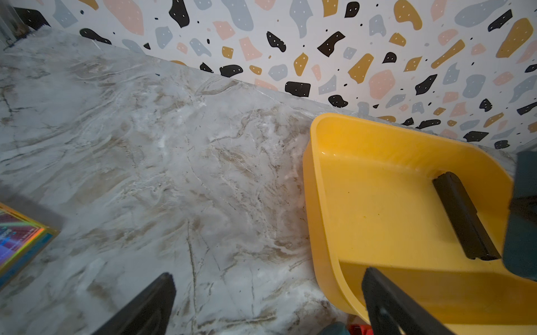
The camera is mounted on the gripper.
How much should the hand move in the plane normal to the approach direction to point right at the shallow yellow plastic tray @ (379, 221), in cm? Move 16.9cm right and 9.7cm down.
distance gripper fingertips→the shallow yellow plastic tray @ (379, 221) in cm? Estimated at 25.0cm.
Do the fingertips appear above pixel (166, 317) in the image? Yes.
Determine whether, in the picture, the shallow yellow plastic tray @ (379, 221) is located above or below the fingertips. The shallow yellow plastic tray @ (379, 221) appears above the fingertips in the picture.
